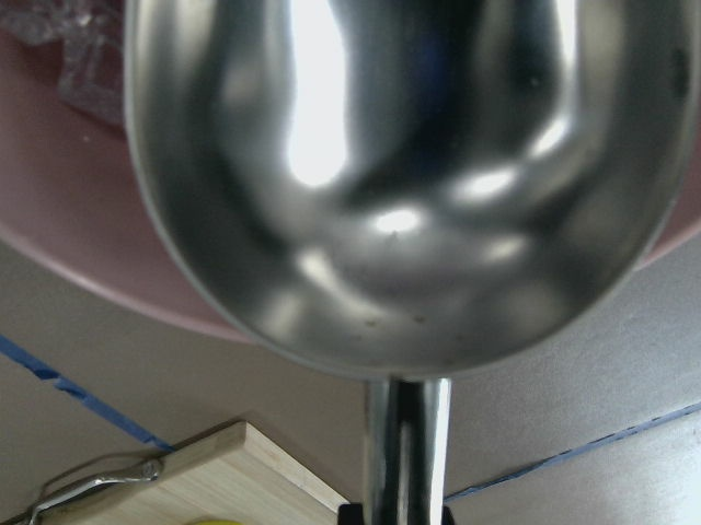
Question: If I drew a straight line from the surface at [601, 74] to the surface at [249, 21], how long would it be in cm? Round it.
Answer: 7

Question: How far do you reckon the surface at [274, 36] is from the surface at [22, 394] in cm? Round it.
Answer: 26

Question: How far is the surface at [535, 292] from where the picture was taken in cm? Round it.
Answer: 10

